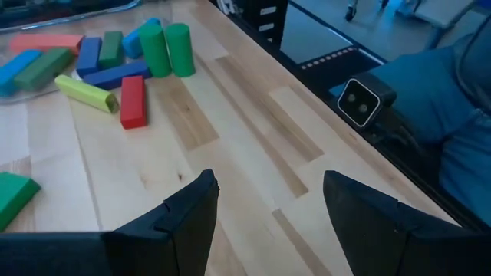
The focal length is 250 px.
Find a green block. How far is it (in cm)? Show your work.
Pixel: (40, 73)
Opposite edges: (21, 88), (69, 49)
Apparent span = sqrt((69 - 21)^2 + (88 - 49)^2) = 62 px
Physical span ≈ 7.7 cm
Distance from the camera = focal length * physical span / apparent span = 250 * 7.7 / 62 = 31.0 cm
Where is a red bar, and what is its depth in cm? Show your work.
Pixel: (133, 100)
Opposite edges: (120, 103), (145, 101)
Apparent span = sqrt((145 - 120)^2 + (103 - 101)^2) = 25 px
Physical span ≈ 2.7 cm
Distance from the camera = focal length * physical span / apparent span = 250 * 2.7 / 25 = 27.0 cm
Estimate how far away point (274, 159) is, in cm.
25.6
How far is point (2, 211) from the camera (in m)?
0.197
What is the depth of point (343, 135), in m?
0.281
